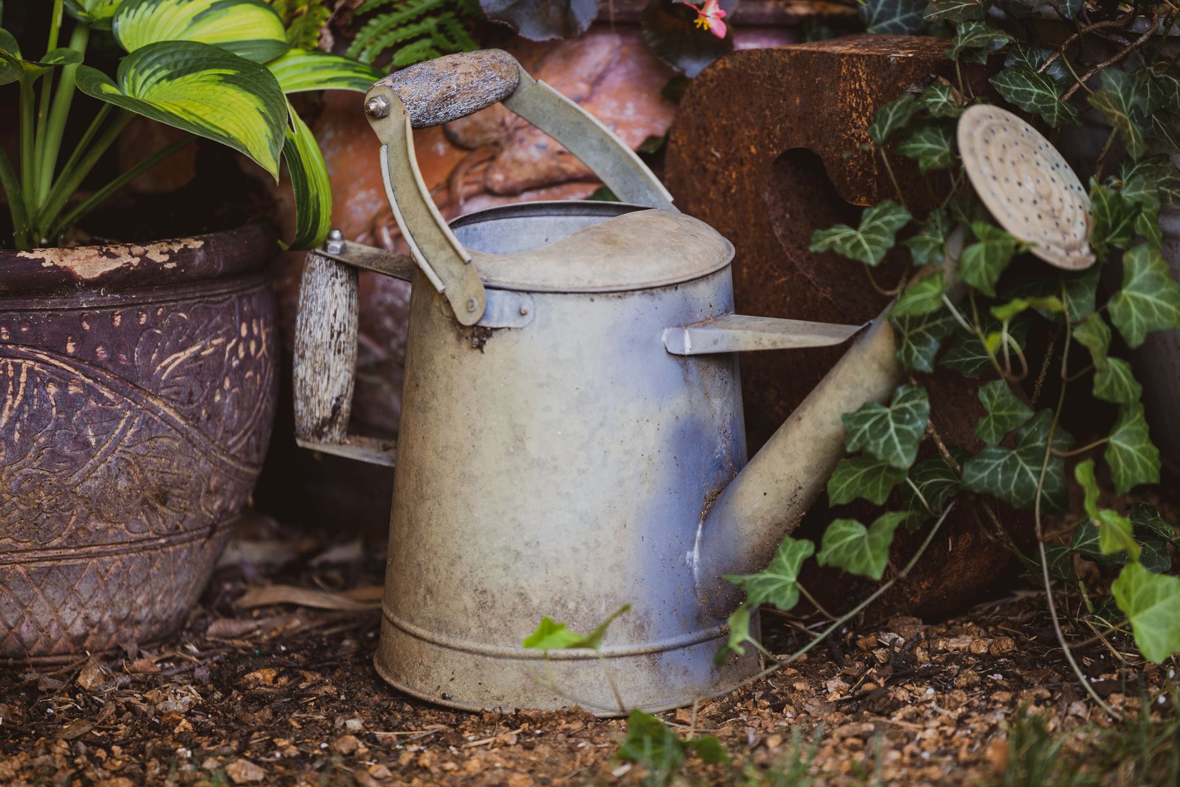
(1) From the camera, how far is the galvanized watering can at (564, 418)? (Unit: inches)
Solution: 35.0 in
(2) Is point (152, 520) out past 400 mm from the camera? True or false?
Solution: true
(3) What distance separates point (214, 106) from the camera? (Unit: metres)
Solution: 0.906 m
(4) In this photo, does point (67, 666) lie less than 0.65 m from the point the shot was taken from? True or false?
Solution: false
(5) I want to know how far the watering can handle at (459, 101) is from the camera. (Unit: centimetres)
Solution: 93.2 cm
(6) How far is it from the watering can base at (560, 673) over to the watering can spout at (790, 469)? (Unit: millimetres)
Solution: 163 mm
